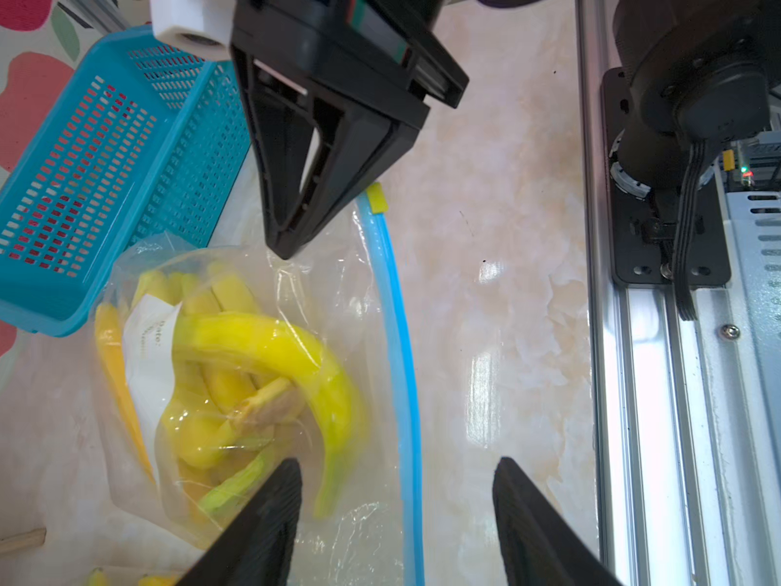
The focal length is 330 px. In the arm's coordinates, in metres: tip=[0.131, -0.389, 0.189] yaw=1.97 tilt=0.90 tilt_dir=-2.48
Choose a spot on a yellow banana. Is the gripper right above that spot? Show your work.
Yellow banana: pixel (247, 340)
Spot straight below the gripper: (471, 446)
Offset right in the image ≈ -0.103 m
Offset up in the image ≈ 0.054 m
Image right, in the arm's axes = (cos(yaw), sin(yaw)) = (cos(1.97), sin(1.97)) = (-0.389, 0.921)
Image up, in the arm's axes = (-sin(yaw), cos(yaw)) = (-0.921, -0.389)
Move = offset right · image right + offset up · image up = -0.103 · (-0.389, 0.921) + 0.054 · (-0.921, -0.389) = (-0.010, -0.116) m
Target = tip + move = (0.131, -0.389) + (-0.010, -0.116) = (0.121, -0.505) m
Length of the move = √((-0.010)² + (-0.116)²) = 0.116 m
Lined up (within 0.02 m)? 0.116 ≥ 0.02, so no
